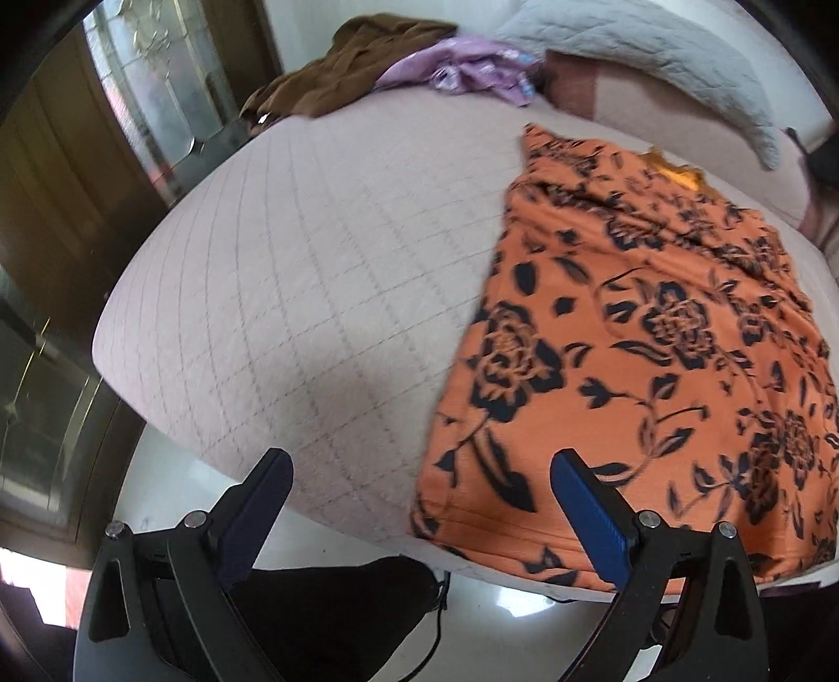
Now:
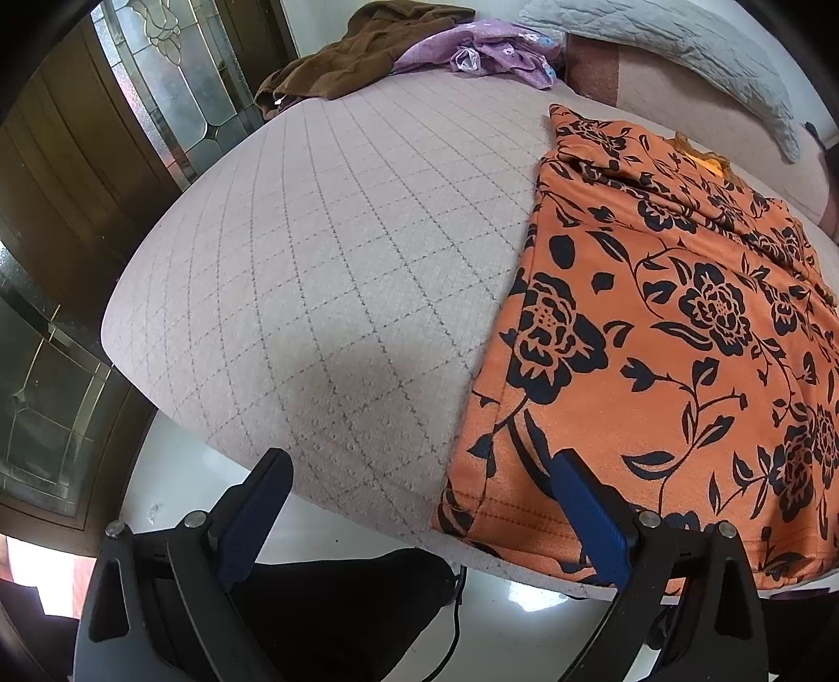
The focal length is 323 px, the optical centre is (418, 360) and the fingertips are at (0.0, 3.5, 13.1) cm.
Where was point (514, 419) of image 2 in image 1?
[476, 437]
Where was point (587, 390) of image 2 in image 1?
[545, 408]
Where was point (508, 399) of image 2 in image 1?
[470, 419]
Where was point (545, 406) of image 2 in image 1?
[504, 424]
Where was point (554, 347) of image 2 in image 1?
[513, 370]
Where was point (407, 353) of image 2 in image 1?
[381, 377]
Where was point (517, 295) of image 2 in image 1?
[481, 323]
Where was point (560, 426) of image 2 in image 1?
[518, 441]
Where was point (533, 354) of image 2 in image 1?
[493, 378]
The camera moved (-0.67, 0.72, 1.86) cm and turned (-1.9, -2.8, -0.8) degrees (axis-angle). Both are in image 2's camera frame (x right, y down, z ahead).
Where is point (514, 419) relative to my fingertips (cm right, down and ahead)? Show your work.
Match in image 1: (476, 437)
Lens distortion: too large to triangulate
Depth ~ 13.7 cm
Right of the camera ~ 4.3 cm
Down from the camera ~ 2.6 cm
From the fingertips = (right, down, depth) - fingertips = (4.3, 2.6, 13.7) - (0.0, 3.5, 13.1) = (4.3, -0.9, 0.6) cm
Between the fingers? maybe
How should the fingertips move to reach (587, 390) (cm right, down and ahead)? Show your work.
Match in image 1: (545, 408)
Lens distortion: too large to triangulate
Depth ~ 14.1 cm
Right of the camera ~ 8.2 cm
Down from the camera ~ 1.4 cm
From the fingertips = (right, down, depth) - fingertips = (8.2, 1.4, 14.1) - (0.0, 3.5, 13.1) = (8.2, -2.1, 1.0) cm
Between the fingers? no
